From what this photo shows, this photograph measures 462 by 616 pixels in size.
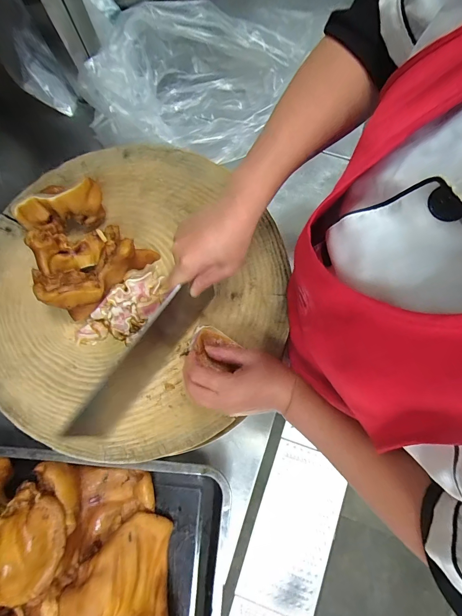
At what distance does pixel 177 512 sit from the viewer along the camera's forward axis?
0.459 meters

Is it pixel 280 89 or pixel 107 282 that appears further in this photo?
pixel 280 89

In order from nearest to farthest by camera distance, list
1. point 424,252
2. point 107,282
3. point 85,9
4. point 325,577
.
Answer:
point 424,252
point 107,282
point 85,9
point 325,577

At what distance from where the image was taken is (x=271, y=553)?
3.880 ft

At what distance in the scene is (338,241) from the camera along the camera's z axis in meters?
0.210

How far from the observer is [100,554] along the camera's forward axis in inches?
16.21

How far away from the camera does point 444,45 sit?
18.0 centimetres

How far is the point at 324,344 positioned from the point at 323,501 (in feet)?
4.041

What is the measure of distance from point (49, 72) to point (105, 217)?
0.368m

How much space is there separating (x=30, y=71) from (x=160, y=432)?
0.680m

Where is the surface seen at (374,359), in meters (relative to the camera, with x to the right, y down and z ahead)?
(0.090, 0.032, 0.193)

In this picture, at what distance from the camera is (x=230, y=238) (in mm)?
318

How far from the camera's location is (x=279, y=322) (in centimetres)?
43.4

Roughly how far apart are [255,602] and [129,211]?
1439mm

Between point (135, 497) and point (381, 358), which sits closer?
point (381, 358)

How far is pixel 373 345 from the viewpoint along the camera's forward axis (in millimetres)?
189

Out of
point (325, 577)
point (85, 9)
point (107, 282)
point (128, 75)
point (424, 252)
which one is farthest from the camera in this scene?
point (325, 577)

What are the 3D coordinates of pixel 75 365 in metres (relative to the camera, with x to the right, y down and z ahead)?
(-0.215, 0.079, 0.427)

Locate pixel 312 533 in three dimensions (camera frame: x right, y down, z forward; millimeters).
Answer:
(315, 867, 1187)

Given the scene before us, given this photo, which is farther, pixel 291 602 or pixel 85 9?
pixel 291 602

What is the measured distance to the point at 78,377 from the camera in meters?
0.425

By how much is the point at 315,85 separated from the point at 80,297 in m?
0.346

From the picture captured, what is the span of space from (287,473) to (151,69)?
4.410 ft
